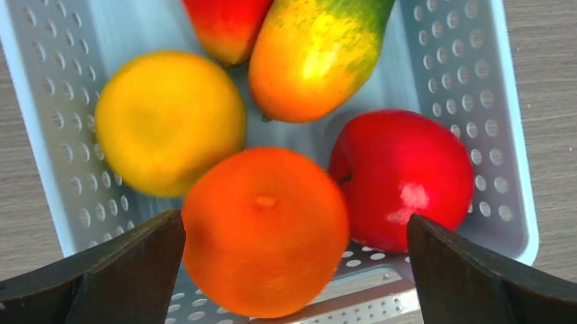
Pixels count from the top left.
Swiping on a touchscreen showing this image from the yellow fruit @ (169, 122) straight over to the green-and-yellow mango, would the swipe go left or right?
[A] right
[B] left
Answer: [A] right
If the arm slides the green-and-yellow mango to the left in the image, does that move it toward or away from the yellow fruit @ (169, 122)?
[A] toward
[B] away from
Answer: [A] toward
